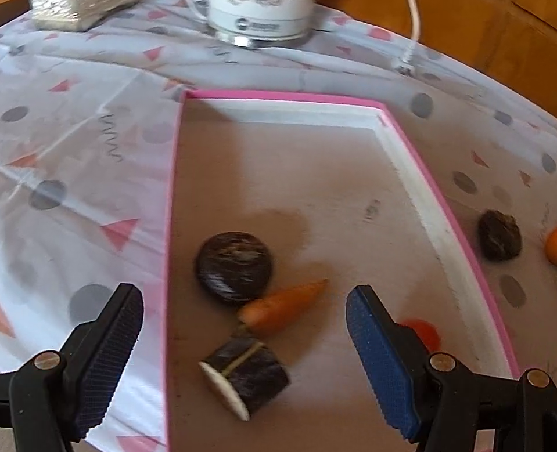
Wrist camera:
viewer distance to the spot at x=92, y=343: 7.8 cm
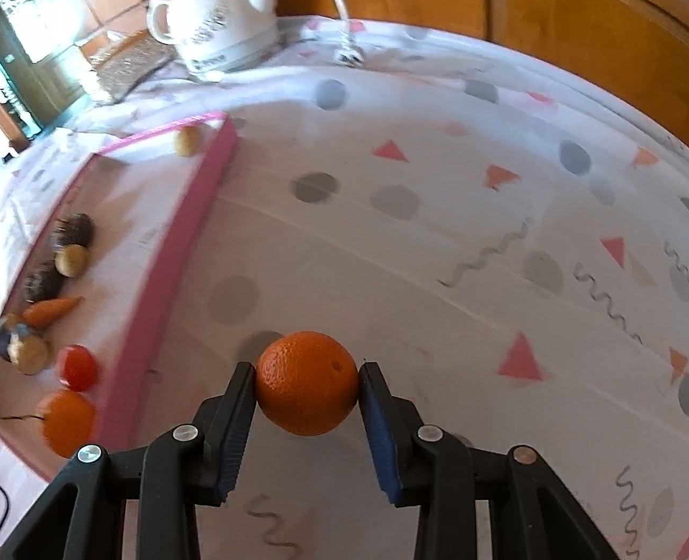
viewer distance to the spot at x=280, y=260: 18.7 cm
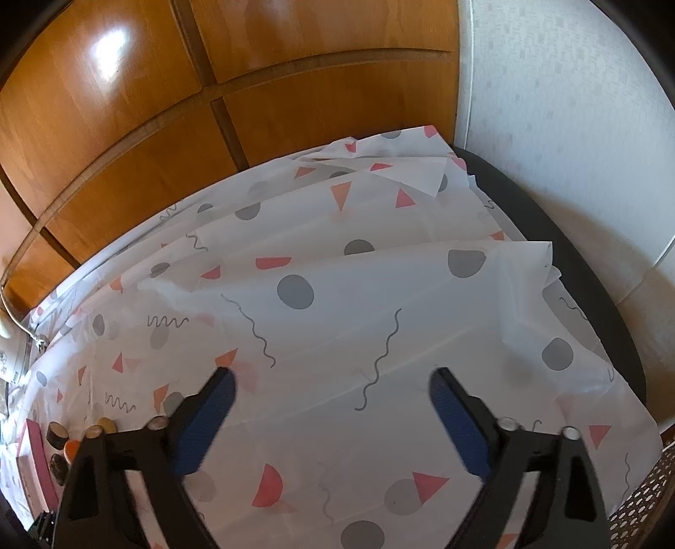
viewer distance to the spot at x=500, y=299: 16.8 cm
